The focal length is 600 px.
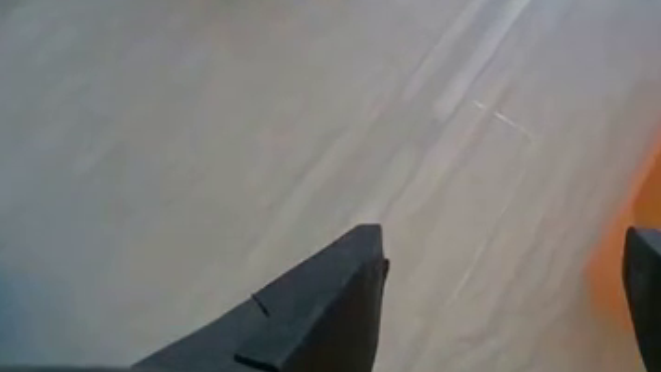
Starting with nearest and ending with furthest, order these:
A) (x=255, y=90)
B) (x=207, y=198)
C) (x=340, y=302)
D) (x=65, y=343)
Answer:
(x=340, y=302) → (x=65, y=343) → (x=207, y=198) → (x=255, y=90)

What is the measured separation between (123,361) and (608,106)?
23.0cm

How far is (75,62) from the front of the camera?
11.36 inches

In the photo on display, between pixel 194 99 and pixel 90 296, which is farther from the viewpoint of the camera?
pixel 194 99

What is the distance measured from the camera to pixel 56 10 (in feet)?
0.989

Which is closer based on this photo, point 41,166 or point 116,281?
point 116,281

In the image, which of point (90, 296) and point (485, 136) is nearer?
point (90, 296)

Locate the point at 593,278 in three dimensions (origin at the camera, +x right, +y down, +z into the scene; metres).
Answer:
(0.107, 0.038, 0.234)

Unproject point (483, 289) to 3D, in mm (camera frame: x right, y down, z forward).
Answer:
(61, 41, 235)

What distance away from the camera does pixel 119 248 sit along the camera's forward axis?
0.819ft

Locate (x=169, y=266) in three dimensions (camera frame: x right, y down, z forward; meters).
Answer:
(-0.060, 0.031, 0.246)

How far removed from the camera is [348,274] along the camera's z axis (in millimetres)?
86

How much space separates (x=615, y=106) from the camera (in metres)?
0.269

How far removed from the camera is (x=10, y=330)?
23.8cm

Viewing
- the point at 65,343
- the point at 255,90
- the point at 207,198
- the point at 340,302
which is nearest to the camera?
the point at 340,302

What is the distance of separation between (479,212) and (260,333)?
0.192 m

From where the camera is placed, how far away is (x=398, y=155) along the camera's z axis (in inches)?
10.33

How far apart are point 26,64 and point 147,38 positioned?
0.169ft

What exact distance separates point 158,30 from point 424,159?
13.9cm

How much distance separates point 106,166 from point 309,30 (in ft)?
0.355

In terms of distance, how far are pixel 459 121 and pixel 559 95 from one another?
5.2 cm

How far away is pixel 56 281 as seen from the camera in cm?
24.5

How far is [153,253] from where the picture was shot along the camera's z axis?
248 mm
